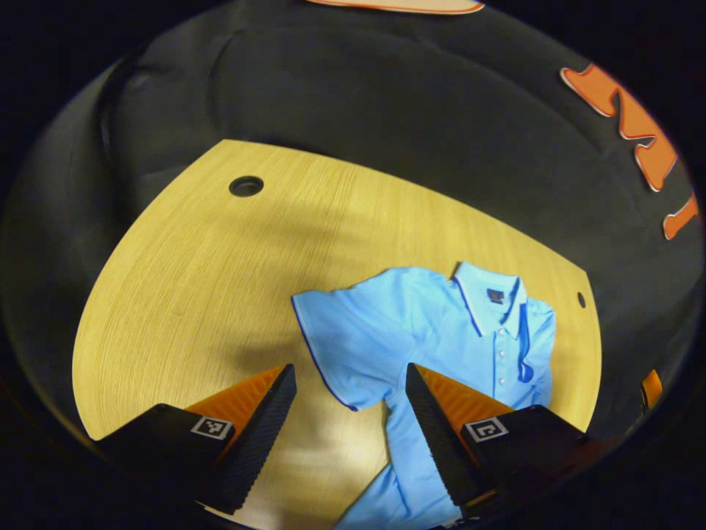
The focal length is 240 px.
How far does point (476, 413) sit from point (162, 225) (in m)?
0.408

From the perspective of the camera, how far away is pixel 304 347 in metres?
0.232

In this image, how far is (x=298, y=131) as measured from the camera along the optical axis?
0.359m

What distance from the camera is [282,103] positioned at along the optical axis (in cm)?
29.6

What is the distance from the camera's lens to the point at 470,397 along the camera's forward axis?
92 mm

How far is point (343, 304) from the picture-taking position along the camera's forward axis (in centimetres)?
26.7

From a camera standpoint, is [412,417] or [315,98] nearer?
[412,417]

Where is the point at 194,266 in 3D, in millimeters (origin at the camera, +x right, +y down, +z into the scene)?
(-195, 2, 243)

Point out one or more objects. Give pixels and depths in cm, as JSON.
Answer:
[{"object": "wooden table", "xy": [191, 294], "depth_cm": 22.5}, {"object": "light blue polo shirt", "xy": [426, 331], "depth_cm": 26.6}]

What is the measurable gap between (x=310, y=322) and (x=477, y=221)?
15.52 inches

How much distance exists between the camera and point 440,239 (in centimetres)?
37.3

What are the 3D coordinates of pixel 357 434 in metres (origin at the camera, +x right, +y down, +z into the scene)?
(0.005, 0.204, 0.188)

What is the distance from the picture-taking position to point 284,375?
5.01 inches

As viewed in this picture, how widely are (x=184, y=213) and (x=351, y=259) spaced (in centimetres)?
26.3

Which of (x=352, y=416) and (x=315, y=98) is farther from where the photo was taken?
(x=315, y=98)

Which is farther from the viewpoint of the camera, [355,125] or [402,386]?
[355,125]

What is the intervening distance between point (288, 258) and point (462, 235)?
1.008 ft

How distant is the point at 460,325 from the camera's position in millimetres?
279
